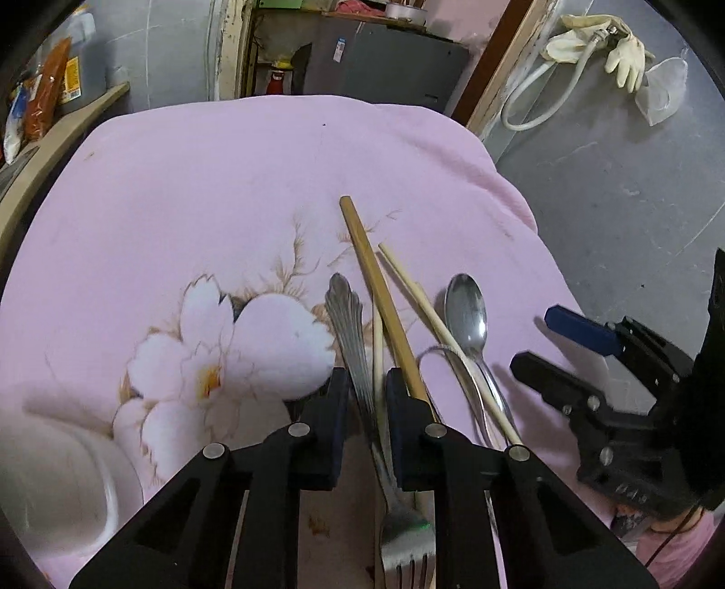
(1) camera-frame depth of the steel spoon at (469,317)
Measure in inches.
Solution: Maybe 5.8 inches.
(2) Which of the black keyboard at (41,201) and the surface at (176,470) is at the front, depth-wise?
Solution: I don't see the black keyboard anywhere in the frame.
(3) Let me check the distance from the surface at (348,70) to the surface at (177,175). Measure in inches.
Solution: 35.6 inches or so.
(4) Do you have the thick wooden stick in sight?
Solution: yes
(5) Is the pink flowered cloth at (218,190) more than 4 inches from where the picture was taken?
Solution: yes
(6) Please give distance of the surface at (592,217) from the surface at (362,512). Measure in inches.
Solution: They're about 31.3 inches apart.
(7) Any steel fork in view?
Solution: yes
